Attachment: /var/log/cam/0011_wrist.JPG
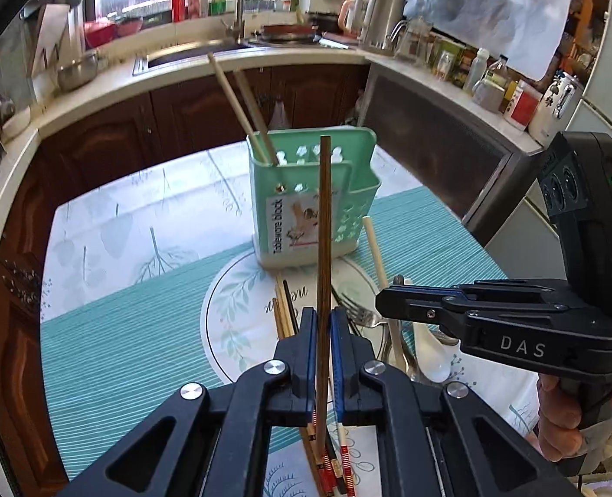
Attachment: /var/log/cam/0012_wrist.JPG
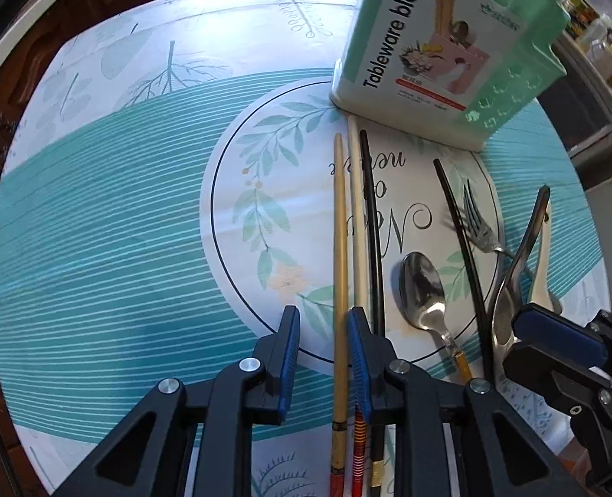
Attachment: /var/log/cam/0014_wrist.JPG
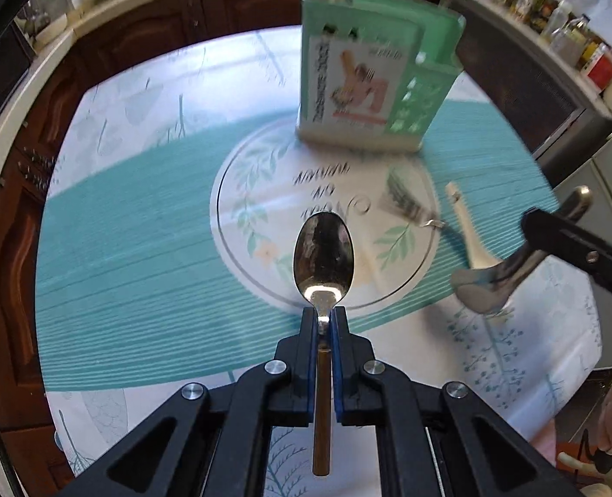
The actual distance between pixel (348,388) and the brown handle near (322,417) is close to four centimetres.
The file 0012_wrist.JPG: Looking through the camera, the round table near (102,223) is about thirteen centimetres away.
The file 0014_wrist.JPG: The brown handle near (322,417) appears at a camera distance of ten centimetres.
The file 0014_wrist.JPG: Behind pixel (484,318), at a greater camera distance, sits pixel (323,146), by five centimetres.
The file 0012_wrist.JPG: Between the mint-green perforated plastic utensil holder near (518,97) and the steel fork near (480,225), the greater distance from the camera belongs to the steel fork.
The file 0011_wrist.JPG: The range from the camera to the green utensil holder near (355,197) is twenty-six centimetres.
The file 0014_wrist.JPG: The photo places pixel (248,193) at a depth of twenty-two centimetres.
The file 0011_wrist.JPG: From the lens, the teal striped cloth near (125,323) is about twenty-five centimetres away.
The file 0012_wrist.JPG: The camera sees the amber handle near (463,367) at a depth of twelve centimetres.
